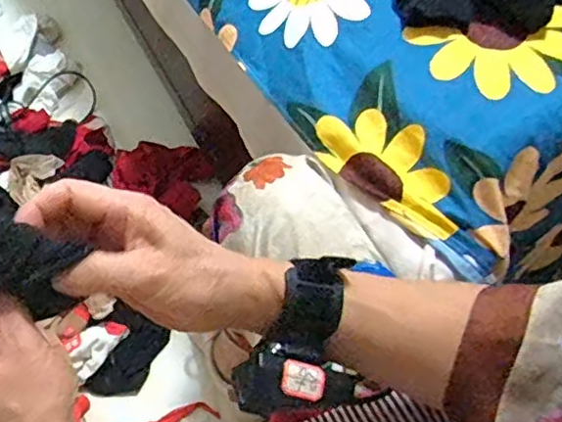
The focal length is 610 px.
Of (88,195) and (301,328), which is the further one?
(301,328)

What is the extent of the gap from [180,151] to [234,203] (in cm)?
62.0

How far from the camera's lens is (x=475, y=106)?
22.11 inches

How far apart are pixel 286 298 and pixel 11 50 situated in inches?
41.96

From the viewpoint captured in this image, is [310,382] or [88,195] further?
[310,382]

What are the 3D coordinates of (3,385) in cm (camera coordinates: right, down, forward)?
(-14.3, 9.0, 28.9)

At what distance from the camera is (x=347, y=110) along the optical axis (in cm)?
58.8

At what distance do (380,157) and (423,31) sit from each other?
4.72 inches

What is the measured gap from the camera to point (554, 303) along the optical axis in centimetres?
37.8

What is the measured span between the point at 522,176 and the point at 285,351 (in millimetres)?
306

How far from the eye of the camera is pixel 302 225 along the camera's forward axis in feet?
1.678

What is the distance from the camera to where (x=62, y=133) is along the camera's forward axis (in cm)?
104.1

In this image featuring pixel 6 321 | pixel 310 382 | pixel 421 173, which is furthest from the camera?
pixel 421 173

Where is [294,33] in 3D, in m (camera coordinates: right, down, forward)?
(0.008, -0.176, 0.624)

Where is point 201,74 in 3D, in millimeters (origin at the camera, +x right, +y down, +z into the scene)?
(-109, -178, 798)

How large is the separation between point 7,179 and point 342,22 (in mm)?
658

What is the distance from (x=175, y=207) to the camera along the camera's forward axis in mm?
1059

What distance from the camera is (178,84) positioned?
39.60 inches

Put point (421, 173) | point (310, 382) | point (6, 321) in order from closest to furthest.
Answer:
1. point (6, 321)
2. point (310, 382)
3. point (421, 173)

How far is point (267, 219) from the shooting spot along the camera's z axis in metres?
0.512

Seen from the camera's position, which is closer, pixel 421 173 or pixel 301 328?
pixel 301 328

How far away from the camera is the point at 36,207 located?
31.7 cm

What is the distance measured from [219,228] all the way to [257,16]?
242mm
